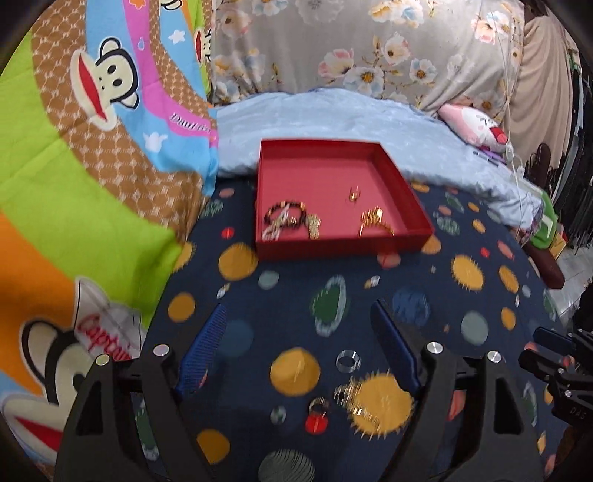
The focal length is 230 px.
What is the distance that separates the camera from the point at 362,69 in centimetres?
88.2

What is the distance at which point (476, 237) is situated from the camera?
342 millimetres

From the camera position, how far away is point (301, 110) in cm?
81.3

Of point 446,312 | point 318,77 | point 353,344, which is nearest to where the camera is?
point 353,344

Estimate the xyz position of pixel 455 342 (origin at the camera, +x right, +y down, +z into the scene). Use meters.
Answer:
(0.189, 0.120, 0.203)

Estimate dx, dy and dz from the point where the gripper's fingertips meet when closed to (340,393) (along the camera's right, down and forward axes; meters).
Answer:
(0.041, 0.107, 0.044)

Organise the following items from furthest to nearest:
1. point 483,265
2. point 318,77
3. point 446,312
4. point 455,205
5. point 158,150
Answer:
point 318,77
point 455,205
point 158,150
point 483,265
point 446,312

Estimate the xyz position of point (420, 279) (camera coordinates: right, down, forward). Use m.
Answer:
(0.166, 0.052, 0.272)

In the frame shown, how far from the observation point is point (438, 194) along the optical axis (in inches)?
17.51

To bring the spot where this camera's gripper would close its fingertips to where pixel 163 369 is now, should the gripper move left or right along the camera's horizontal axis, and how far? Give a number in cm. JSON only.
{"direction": "left", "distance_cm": 4.5}

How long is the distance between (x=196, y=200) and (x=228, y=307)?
0.202 metres

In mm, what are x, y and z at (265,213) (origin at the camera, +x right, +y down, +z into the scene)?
(-47, -41, 343)

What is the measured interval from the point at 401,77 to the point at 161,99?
1.133m

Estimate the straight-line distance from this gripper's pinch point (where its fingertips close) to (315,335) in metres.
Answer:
0.111

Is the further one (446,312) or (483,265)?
(483,265)

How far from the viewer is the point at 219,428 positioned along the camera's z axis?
142 millimetres

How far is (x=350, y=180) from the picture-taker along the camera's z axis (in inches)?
16.06

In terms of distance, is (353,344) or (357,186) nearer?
(353,344)

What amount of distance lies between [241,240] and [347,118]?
26.90 inches

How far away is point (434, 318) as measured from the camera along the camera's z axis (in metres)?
0.229

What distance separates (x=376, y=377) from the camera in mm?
184

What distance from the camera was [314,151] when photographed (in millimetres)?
430

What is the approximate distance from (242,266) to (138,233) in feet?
0.470

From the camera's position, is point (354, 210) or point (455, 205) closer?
point (354, 210)

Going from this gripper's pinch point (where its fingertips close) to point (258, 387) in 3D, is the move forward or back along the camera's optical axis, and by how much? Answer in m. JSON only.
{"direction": "forward", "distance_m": 0.047}

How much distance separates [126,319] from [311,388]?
0.203 metres

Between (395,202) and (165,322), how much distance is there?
39.6cm
